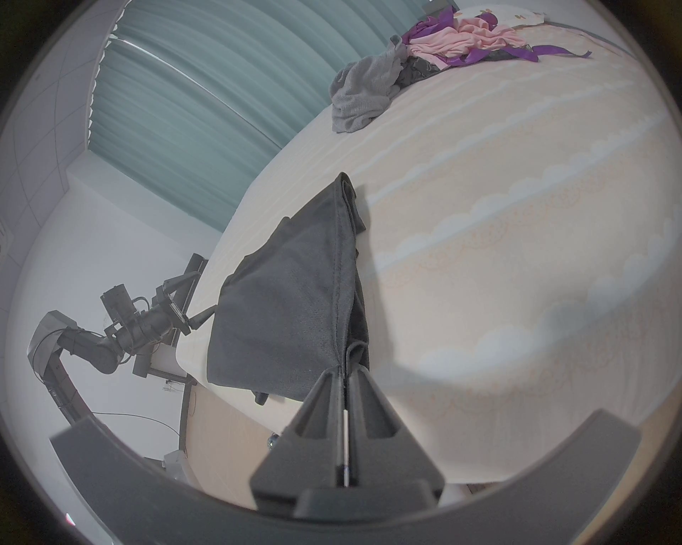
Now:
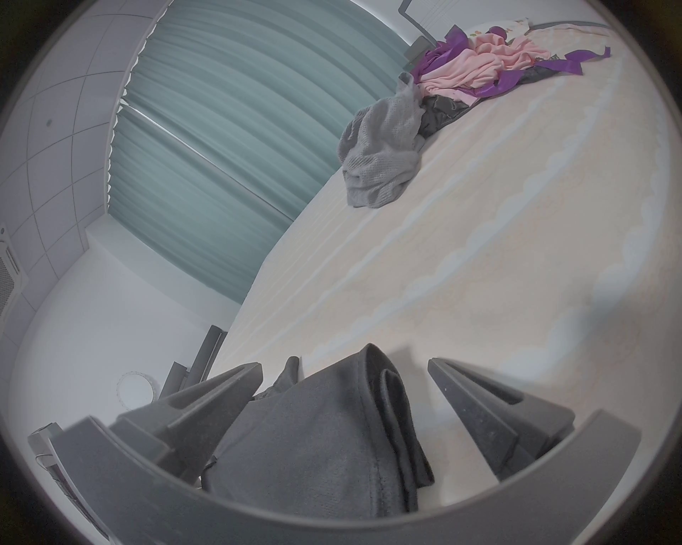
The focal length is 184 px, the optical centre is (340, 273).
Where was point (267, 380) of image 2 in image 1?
[257, 246]
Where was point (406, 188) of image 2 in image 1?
[372, 121]
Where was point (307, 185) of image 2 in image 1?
[299, 114]
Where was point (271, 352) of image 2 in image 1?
[261, 233]
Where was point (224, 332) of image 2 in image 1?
[205, 259]
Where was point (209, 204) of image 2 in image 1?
[195, 129]
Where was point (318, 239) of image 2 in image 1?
[305, 157]
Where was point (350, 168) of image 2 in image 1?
[336, 103]
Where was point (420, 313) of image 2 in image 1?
[356, 177]
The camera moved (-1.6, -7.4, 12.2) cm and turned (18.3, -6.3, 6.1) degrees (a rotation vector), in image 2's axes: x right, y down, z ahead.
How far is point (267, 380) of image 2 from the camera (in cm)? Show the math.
In image 1: (257, 246)
Lens distortion: too large to triangulate
Estimated depth: about 22.8 cm
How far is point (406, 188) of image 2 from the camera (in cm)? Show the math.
In image 1: (372, 121)
Lens distortion: too large to triangulate
Estimated depth: about 21.2 cm
